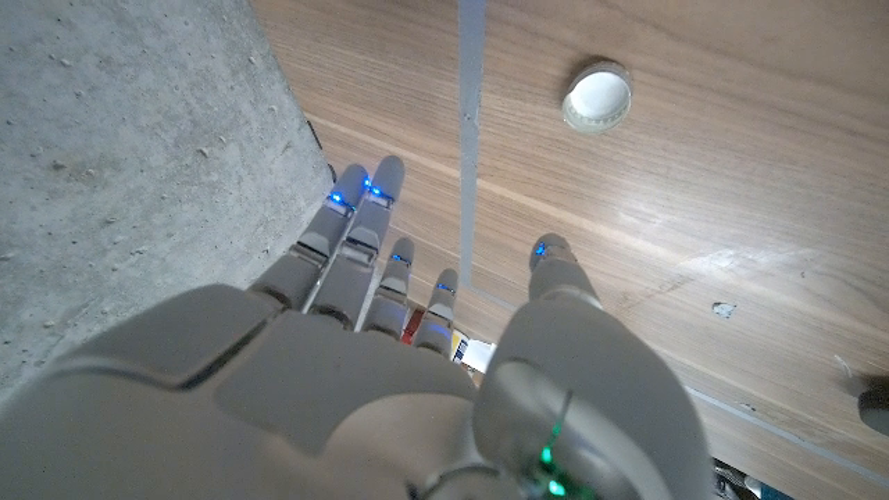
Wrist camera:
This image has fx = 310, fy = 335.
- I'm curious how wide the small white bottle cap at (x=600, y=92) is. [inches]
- 1.4 inches.
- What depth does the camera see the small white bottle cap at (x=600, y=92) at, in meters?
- 0.191 meters.
